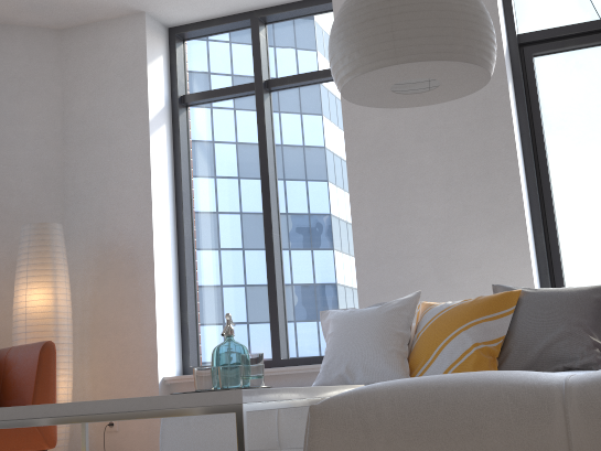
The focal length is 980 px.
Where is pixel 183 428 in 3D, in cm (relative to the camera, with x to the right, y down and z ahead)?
(-47, 80, 396)

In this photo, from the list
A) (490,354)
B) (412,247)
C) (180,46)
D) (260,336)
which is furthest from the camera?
(180,46)

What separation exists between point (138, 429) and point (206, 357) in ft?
2.22

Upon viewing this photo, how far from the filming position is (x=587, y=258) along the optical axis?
577 centimetres

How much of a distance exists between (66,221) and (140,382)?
118 centimetres

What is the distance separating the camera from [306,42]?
656 centimetres

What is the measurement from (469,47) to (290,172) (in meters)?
3.29

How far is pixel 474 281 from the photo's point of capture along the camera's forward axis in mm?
5505

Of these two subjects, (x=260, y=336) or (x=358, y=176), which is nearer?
(x=358, y=176)

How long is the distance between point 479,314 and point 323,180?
7.44 feet

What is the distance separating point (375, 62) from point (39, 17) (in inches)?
151

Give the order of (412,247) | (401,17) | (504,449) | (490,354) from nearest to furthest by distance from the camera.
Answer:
(504,449) → (401,17) → (490,354) → (412,247)

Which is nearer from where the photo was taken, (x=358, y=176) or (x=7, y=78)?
(x=358, y=176)

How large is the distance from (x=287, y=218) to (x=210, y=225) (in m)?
0.55

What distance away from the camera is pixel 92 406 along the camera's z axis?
8.10 feet

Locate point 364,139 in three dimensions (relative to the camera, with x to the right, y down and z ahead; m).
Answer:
(0.38, -0.51, 5.83)

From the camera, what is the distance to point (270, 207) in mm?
6332

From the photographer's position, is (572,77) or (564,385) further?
(572,77)

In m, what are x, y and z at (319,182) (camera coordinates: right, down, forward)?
(0.12, -0.28, 6.38)

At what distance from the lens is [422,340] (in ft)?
14.3

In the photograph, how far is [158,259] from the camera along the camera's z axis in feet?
20.4

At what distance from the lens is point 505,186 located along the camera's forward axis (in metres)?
5.52

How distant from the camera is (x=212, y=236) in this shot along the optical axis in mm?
6578
